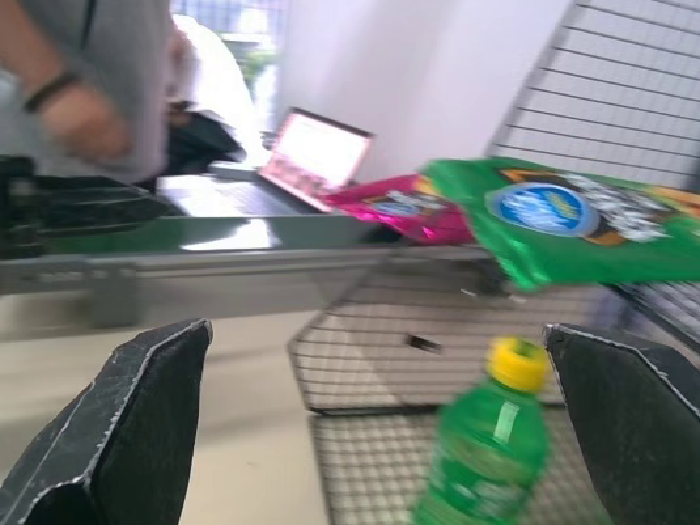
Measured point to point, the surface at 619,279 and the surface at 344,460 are 242mm apart.
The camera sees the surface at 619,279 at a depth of 219mm.
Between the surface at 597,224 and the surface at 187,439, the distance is 243mm.
